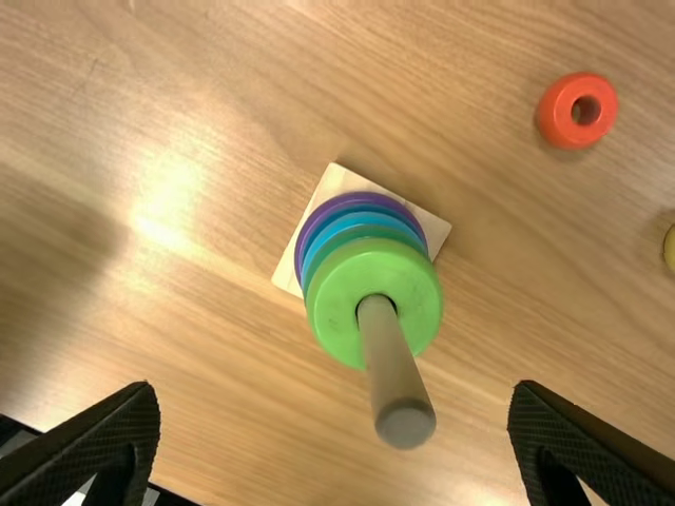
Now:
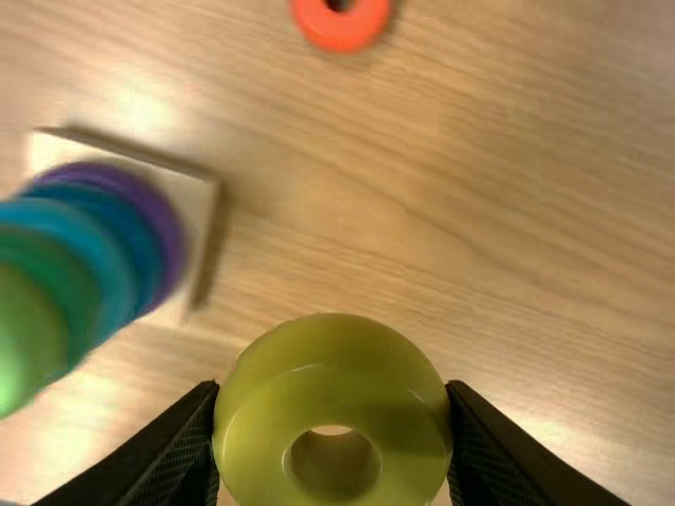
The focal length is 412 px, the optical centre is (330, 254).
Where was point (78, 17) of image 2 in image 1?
[375, 88]
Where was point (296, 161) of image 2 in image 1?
[503, 220]
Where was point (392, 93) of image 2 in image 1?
[586, 183]
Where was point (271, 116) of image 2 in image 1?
[494, 183]
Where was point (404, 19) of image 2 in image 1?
[607, 133]
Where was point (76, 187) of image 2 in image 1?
[388, 209]
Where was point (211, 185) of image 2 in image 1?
[451, 225]
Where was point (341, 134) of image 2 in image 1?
[541, 205]
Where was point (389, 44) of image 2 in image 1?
[593, 149]
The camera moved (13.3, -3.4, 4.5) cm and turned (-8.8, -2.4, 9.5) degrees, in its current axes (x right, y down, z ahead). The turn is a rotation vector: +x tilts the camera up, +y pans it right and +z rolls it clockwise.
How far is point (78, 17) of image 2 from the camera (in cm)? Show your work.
In image 1: (375, 88)
Lens distortion: small
Corrected for the turn = (375, 88) rotated by (8.8, 2.4, -9.5) degrees = (361, 1)
Parallax in x = 361 − 78 = 283 px
Pixels from centre = 361 − 330 = 31 px
Depth = (focal length × move right − pixels from centre × move ahead) ÷ parallax = (412 × 13.3 − 31 × 4.5) ÷ 283 = (5479.6 − 139.5) ÷ 283 = 5340.1 ÷ 283 = 18.9 cm
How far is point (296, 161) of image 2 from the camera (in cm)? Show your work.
In image 1: (503, 220)
Lens distortion: small
Corrected for the turn = (503, 220) rotated by (8.8, 2.4, -9.5) degrees = (516, 123)
Parallax in x = 516 − 296 = 220 px
Pixels from centre = 516 − 330 = 186 px
Depth = (focal length × move right − pixels from centre × move ahead) ÷ parallax = (412 × 13.3 − 186 × 4.5) ÷ 220 = (5479.6 − 837) ÷ 220 = 4642.6 ÷ 220 = 21.1 cm
